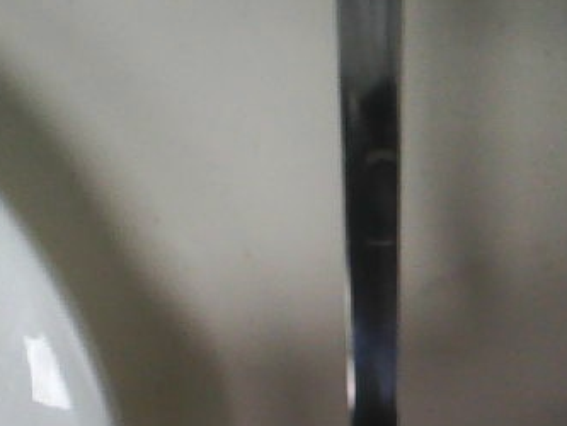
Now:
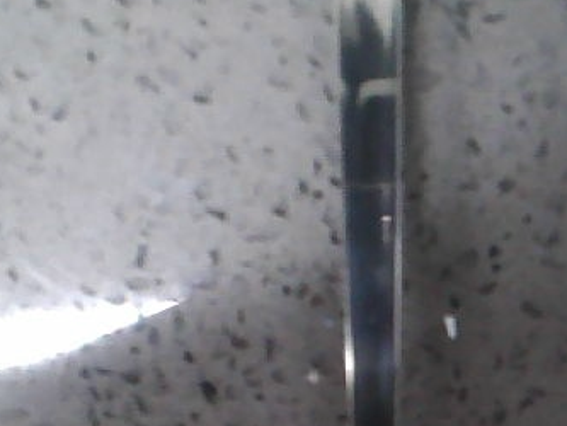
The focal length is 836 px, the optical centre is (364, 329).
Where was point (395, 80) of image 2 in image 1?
moved
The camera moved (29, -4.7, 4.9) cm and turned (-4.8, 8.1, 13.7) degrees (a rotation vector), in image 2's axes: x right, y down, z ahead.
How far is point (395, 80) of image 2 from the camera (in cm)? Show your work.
Same point in image 1: it moved, so can't triangulate
Depth by eye: about 10.7 cm
